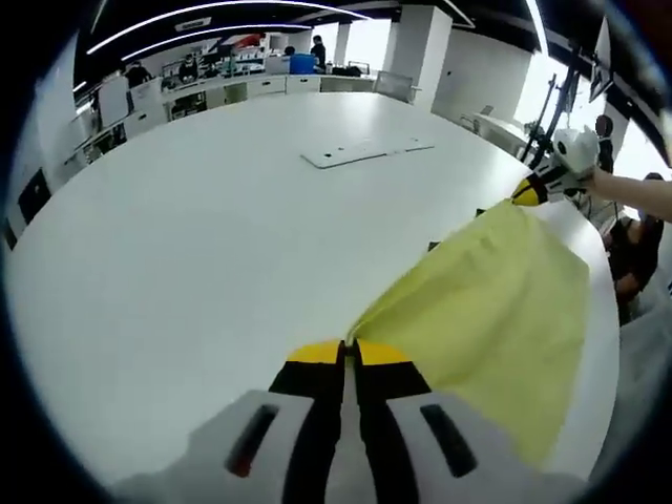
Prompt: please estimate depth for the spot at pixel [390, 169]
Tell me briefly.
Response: In camera coordinates, the spot at pixel [390, 169] has a depth of 11.8 in.

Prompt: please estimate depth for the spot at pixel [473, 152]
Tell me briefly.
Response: In camera coordinates, the spot at pixel [473, 152] has a depth of 18.2 in.

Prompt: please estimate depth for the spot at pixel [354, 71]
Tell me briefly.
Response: In camera coordinates, the spot at pixel [354, 71] has a depth of 80.4 in.

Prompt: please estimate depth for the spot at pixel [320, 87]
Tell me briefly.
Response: In camera coordinates, the spot at pixel [320, 87] has a depth of 76.4 in.

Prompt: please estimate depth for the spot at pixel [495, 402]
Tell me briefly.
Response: In camera coordinates, the spot at pixel [495, 402] has a depth of 3.8 in.

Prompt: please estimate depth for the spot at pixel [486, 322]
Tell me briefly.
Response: In camera coordinates, the spot at pixel [486, 322] has a depth of 5.4 in.

